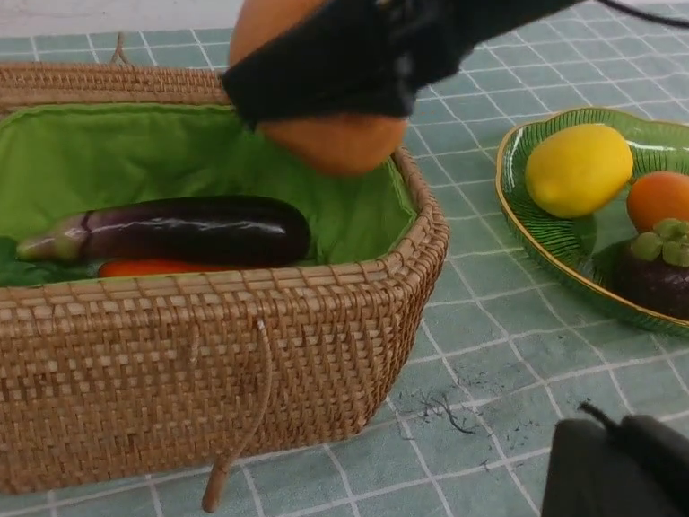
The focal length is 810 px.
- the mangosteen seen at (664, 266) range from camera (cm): 49.6
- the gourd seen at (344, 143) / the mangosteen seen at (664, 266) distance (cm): 27.2
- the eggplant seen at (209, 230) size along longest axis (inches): 5.6
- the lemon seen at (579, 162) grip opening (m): 0.076
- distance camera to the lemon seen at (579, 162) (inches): 22.0
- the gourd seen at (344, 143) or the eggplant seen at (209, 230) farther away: eggplant
